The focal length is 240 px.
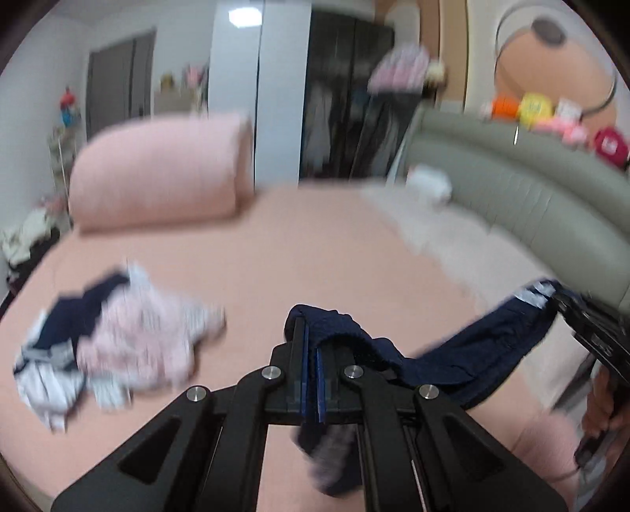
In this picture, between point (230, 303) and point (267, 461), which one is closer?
point (267, 461)

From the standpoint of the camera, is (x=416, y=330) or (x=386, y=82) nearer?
(x=416, y=330)

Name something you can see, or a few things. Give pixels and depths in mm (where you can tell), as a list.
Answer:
- pink bed (315,256): 751 mm
- navy garment (473,347)
- rolled pink quilt (162,177): 665 mm
- grey padded headboard (532,205)

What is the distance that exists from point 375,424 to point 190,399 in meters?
0.063

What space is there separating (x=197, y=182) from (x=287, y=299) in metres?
0.502

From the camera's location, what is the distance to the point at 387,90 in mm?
1687

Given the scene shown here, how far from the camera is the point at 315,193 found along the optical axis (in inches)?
51.38

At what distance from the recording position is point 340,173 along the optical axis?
2.199m

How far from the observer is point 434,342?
1.584 feet

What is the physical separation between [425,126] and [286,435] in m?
1.646

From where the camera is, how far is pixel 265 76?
1594 mm

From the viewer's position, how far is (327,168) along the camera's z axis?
214.8 centimetres

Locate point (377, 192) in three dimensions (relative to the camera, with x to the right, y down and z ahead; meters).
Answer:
(0.352, -0.380, 1.254)

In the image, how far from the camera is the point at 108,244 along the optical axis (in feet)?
2.311

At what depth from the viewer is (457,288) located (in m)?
0.655

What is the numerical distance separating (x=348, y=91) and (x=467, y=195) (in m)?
1.529

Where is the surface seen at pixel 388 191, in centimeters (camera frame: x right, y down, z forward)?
(41.5, -38.7, 125.3)

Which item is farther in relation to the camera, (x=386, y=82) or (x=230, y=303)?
(x=386, y=82)
